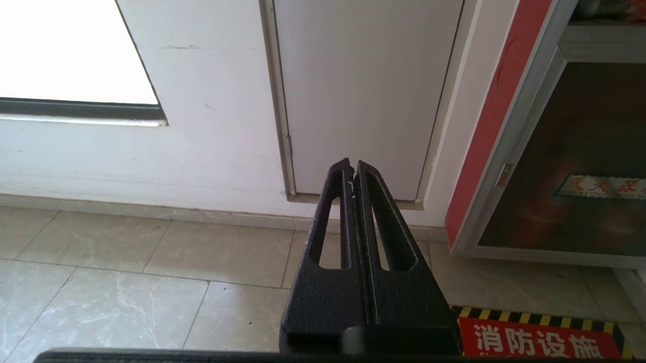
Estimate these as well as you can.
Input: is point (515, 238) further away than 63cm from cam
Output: Yes
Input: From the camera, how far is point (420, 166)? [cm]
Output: 123cm.
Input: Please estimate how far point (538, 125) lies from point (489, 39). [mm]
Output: 262mm or so.
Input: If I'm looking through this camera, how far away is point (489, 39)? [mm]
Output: Approximately 871mm.
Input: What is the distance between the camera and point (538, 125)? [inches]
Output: It's roughly 32in from the lens.
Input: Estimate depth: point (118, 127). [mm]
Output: Depth: 1227mm.
